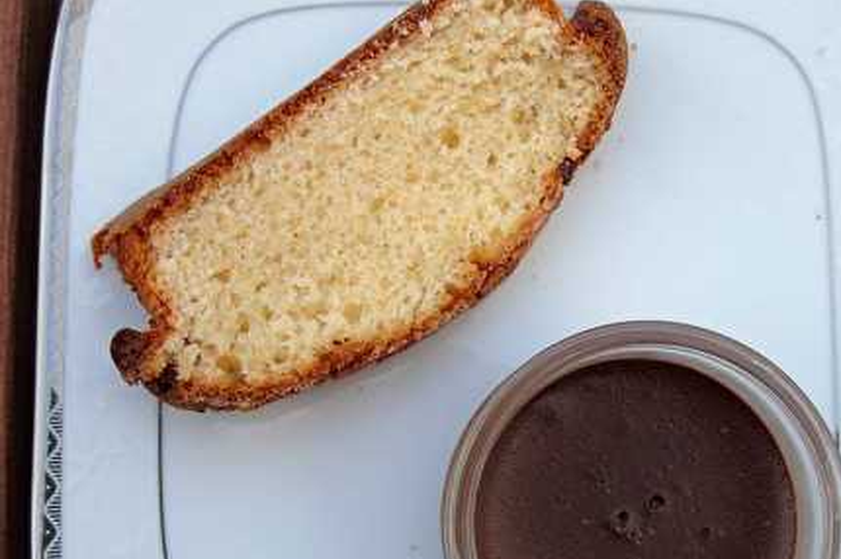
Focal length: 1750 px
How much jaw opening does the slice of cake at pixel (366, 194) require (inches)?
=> about 2.5 in
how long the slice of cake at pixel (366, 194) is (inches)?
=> about 4.8 in
